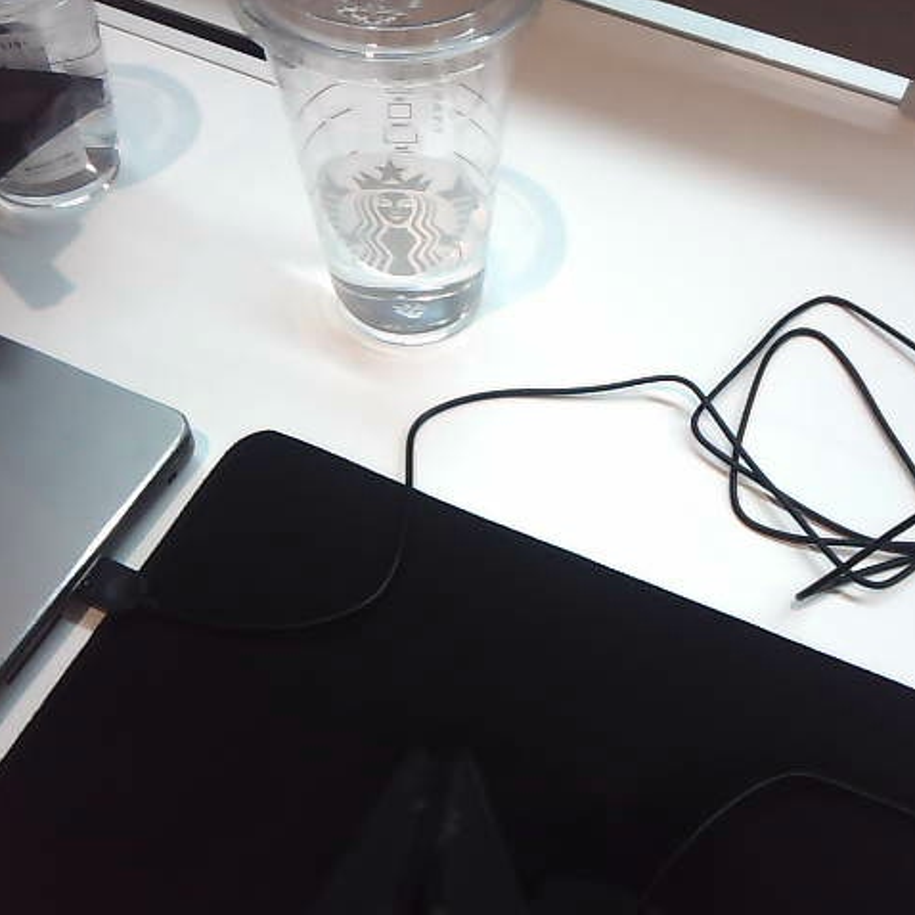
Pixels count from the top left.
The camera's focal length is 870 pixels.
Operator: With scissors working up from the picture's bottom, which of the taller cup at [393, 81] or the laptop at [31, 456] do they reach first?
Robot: The laptop.
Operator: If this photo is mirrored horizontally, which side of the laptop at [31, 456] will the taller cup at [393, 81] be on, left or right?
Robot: Left.
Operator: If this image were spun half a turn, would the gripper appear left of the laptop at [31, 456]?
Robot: Yes.
